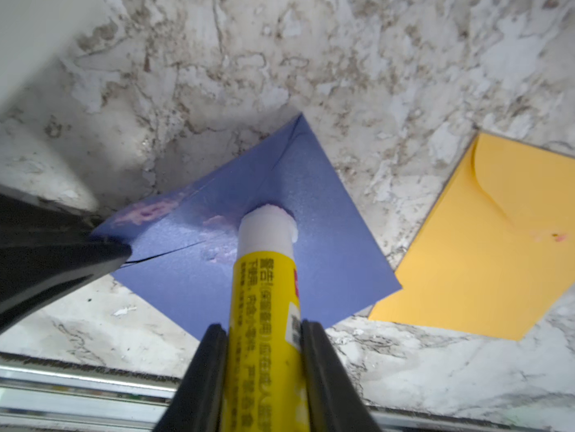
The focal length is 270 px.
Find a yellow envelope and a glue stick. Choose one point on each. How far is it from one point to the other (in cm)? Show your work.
Yellow envelope: pixel (531, 211), depth ≈ 13.3 cm
Glue stick: pixel (264, 388), depth ≈ 6.1 cm
Gap in the image plane ≈ 13.5 cm
Depth gap = 13.3 - 6.1 = 7.2 cm
Distance = sqrt(gap in the image plane^2 + depth gap^2) = sqrt(13.5^2 + 7.2^2) = 15.3 cm
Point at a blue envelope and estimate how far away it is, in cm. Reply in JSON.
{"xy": [178, 228], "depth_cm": 12.0}
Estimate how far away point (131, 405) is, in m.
0.177
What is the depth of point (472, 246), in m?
0.142
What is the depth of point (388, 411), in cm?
21.4
